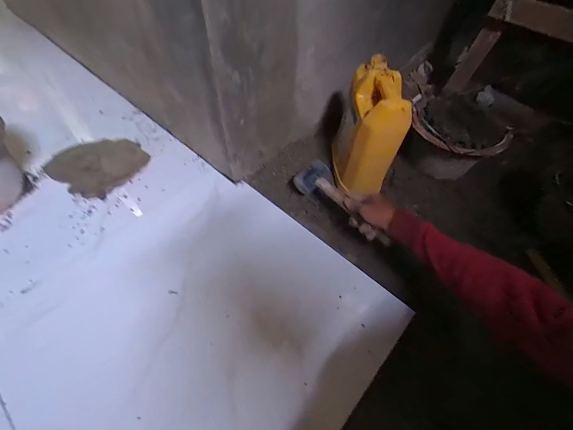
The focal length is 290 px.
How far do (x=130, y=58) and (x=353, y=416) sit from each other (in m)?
0.917

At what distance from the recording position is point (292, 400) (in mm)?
488

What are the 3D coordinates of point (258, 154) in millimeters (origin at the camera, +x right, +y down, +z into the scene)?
(-72, -154, 738)

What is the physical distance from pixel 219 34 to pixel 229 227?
0.362 m

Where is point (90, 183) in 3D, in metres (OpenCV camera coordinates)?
(-0.485, -0.079, 0.716)

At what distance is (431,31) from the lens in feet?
3.790

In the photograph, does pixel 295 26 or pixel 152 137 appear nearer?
pixel 295 26

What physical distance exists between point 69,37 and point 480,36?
1.321 metres

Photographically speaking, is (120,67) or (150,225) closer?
(150,225)

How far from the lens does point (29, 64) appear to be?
4.863 feet

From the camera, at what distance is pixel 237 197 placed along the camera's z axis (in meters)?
0.702

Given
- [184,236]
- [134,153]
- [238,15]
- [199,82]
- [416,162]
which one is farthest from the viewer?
[416,162]

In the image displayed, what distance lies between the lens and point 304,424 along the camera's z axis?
1.553 ft

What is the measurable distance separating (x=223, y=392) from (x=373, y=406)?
0.832 ft

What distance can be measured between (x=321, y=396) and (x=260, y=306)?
0.605ft

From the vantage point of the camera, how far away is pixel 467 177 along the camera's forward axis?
0.741 m

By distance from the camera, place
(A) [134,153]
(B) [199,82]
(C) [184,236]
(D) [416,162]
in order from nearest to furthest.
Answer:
(B) [199,82], (C) [184,236], (A) [134,153], (D) [416,162]

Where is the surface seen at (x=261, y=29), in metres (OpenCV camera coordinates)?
(-0.045, -0.341, 0.533)

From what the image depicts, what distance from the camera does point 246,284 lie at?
0.582 metres

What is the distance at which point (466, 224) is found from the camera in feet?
2.680

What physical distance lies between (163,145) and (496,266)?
81.1cm

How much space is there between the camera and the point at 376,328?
548mm

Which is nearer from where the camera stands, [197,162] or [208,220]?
[208,220]
